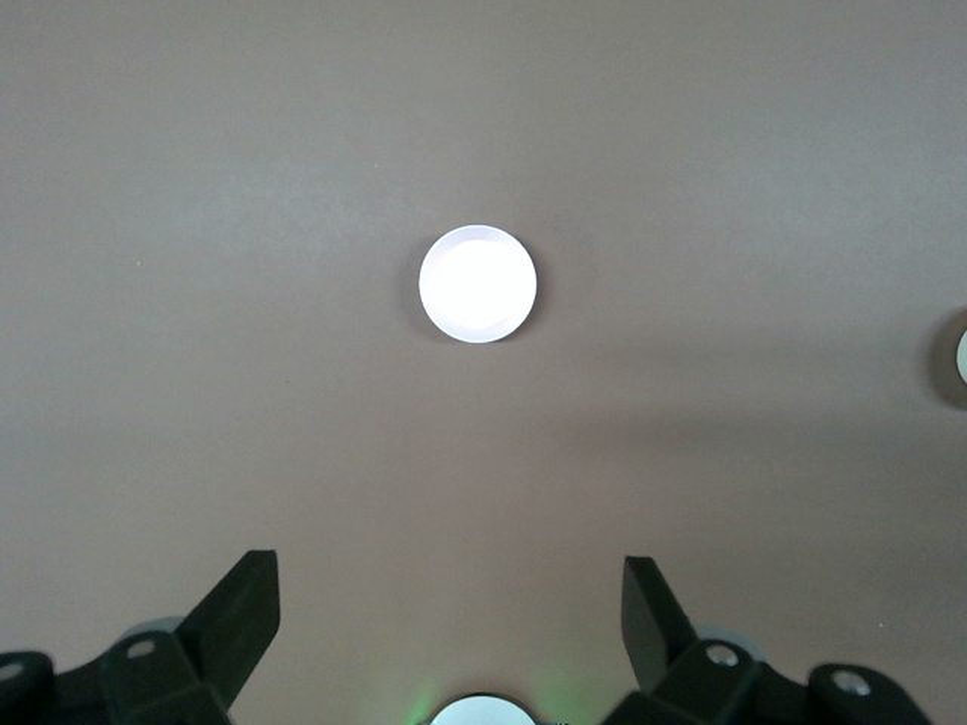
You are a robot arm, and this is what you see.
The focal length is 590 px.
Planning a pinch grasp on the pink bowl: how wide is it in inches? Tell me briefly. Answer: Best guess: 4.9 inches.
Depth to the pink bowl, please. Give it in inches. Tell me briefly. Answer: Approximately 25.2 inches.
